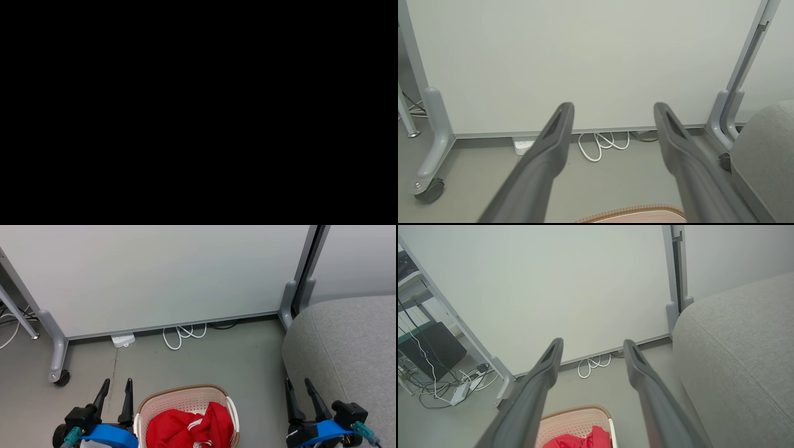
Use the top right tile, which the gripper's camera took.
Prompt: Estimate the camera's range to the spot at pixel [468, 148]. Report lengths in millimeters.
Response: 794 mm

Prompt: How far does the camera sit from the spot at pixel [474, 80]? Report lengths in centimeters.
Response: 63.7 cm

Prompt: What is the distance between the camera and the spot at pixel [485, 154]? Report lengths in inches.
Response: 30.5 in

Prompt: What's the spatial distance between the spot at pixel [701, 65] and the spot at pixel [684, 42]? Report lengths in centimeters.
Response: 11.9 cm

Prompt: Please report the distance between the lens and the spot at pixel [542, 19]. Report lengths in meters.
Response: 0.563 m

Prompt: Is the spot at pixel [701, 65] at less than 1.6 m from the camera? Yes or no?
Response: Yes

